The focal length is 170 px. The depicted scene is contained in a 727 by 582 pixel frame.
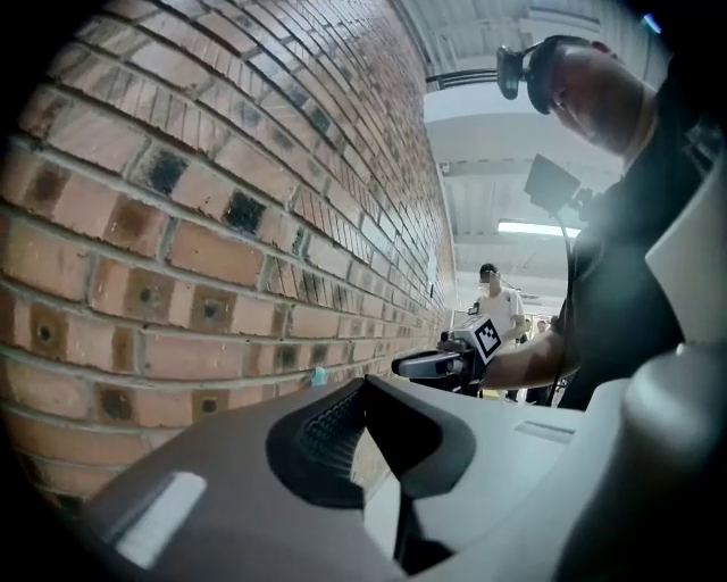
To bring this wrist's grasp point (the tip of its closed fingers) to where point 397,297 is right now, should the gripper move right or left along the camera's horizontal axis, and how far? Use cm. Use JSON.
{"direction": "right", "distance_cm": 11.5}

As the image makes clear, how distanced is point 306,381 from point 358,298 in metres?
0.209

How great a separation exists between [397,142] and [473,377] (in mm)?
771

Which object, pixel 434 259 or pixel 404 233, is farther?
pixel 434 259

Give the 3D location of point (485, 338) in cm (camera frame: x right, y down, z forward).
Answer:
(20.3, 8.0, 24.2)

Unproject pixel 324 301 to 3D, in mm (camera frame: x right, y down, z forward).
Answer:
(-70, 22, 306)

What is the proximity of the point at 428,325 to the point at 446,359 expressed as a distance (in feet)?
3.480

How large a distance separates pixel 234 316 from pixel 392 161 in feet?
2.064

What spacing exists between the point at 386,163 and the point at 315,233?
1.313ft

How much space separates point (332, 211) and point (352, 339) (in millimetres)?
279

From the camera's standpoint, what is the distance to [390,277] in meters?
0.546

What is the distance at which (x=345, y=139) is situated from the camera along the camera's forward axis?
306 mm

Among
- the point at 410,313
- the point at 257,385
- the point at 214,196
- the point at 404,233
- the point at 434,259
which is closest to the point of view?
the point at 214,196

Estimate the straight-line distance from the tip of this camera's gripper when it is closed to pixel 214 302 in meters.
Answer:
0.184

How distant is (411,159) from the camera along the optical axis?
26.64 inches

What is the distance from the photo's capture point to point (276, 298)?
22.5 cm

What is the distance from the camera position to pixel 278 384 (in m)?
0.231

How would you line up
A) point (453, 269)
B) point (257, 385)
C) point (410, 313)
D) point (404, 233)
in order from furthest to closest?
point (453, 269)
point (410, 313)
point (404, 233)
point (257, 385)

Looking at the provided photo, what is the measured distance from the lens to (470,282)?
4332 millimetres

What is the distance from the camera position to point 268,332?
217 mm

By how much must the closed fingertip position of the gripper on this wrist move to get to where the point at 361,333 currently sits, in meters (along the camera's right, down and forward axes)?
(-0.010, 0.057, 0.314)

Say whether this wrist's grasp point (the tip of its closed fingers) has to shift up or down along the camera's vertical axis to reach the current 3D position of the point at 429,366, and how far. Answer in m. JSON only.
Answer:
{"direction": "down", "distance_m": 0.062}

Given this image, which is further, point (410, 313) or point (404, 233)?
point (410, 313)

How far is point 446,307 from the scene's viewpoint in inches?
92.38

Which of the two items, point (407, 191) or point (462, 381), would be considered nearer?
point (462, 381)

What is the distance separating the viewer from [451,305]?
302.8cm

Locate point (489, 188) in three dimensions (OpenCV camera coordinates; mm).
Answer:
(1577, -1274, 1665)
